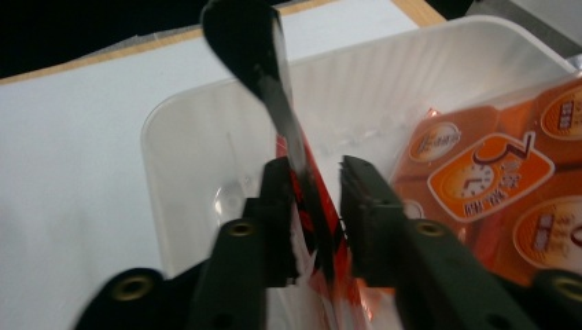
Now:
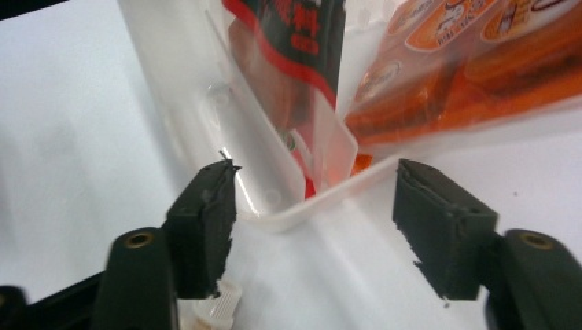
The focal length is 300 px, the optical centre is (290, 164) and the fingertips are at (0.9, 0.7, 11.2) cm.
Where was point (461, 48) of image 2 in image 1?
[491, 240]
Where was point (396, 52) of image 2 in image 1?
[418, 189]
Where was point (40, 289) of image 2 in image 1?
out of view
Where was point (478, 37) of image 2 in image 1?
[510, 238]
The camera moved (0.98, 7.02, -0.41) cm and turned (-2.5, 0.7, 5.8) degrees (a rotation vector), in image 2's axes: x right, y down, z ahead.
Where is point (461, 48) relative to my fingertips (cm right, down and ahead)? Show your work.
In image 1: (491, 240)
Lens distortion: small
Corrected for the turn = (491, 240) rotated by (2.5, -0.7, -5.8) degrees = (490, 206)
Parallax in y = 206 − 48 = 158 px
Pixels from centre = 206 − 164 = 42 px
Depth = (focal length × move down − pixels from centre × move ahead) / parallax = (300 × 7.02 − 42 × (-0.41)) / 158 = (2106 − (-17.22)) / 158 = 2123.22 / 158 = 13.4 cm
Right of the camera = (x − centre x) × depth / focal length = (461 − 290) × 13.4 / 300 = 7.6 cm
Down from the camera = (y − centre y) × depth / focal length = (48 − 164) × 13.4 / 300 = -5.2 cm
From the fingertips = (right, down, depth) − fingertips = (7.6, -5.2, 13.4) − (0.9, 0.7, 11.2) = (6.7, -5.9, 2.2) cm
Between the fingers? no
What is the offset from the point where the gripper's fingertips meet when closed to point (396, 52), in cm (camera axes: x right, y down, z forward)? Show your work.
In image 1: (418, 189)
Lens distortion: small
Corrected for the turn = (418, 189) rotated by (2.5, -0.7, -5.8) degrees = (415, 163)
Parallax in y = 163 − 52 = 111 px
Pixels from centre = 163 − 164 = -1 px
Depth = (focal length × move down − pixels from centre × move ahead) / parallax = (300 × 7.02 − (-1) × (-0.41)) / 111 = (2106 − 0.41) / 111 = 2105.59 / 111 = 19.0 cm
Right of the camera = (x − centre x) × depth / focal length = (396 − 290) × 19.0 / 300 = 6.7 cm
Down from the camera = (y − centre y) × depth / focal length = (52 − 164) × 19.0 / 300 = -7.1 cm
From the fingertips = (right, down, depth) − fingertips = (6.7, -7.1, 19.0) − (0.9, 0.7, 11.2) = (5.8, -7.8, 7.8) cm
Between the fingers? no
